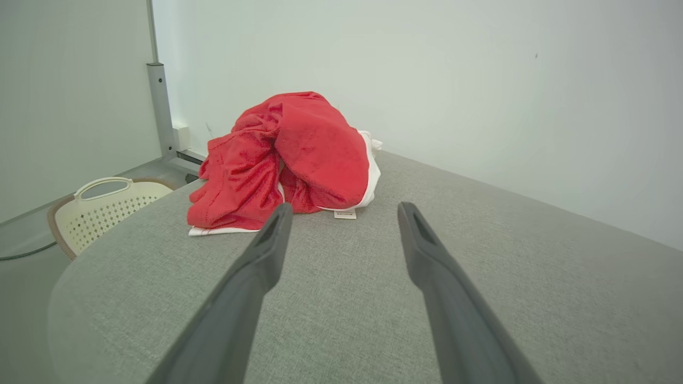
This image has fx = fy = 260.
**What is the Euclidean distance between the surface at 365,105 and the surface at 206,86? In inches, please. Return JSON.**
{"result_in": 20.9}

**closer to camera: the surface at 569,109 or the surface at 621,303? Return JSON.**
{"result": "surface at 621,303"}

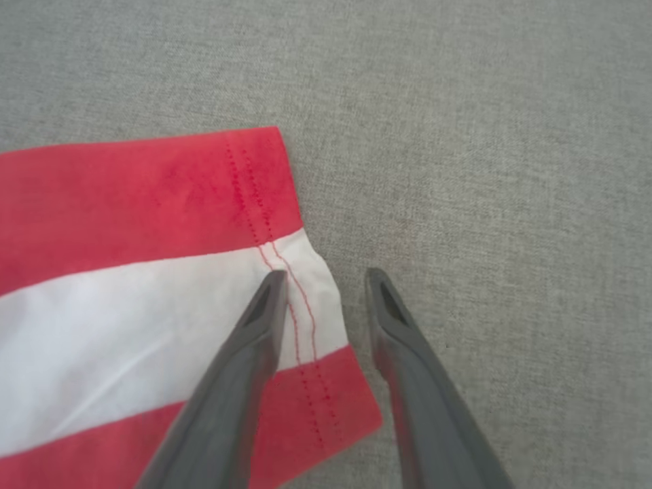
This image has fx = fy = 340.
**What is the Euclidean distance between the surface at 332,138 and the surface at 619,53? In inches, please. Return JSON.**
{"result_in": 5.0}

**closer to camera: the surface at 521,408 or the surface at 332,138? Return JSON.**
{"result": "surface at 521,408"}

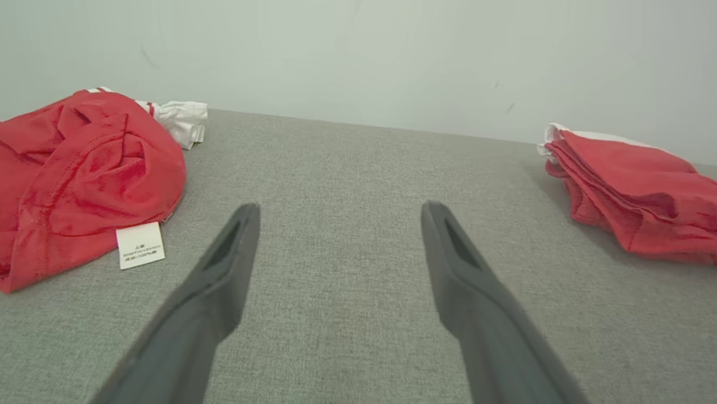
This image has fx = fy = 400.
**What is the Euclidean distance between the surface at 26,126 and the surface at 629,261? In inches, please. Return JSON.**
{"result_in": 17.5}

**closer to camera: the surface at 26,126 or the surface at 625,111? Return JSON.**
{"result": "surface at 26,126"}

